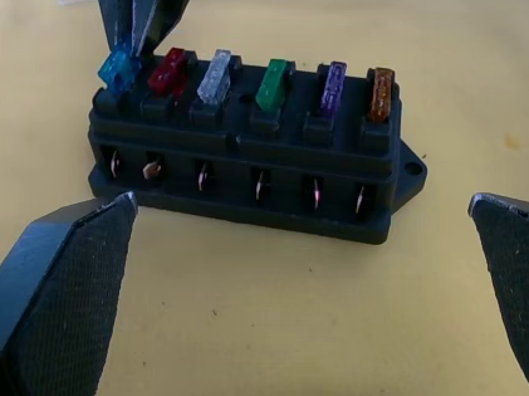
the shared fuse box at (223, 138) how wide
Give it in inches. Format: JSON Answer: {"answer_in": 2.0}
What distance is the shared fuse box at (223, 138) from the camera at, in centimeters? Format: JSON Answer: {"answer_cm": 14.2}
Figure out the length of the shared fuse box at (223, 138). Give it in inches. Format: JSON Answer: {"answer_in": 4.2}
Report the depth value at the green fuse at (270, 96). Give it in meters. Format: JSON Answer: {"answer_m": 0.143}
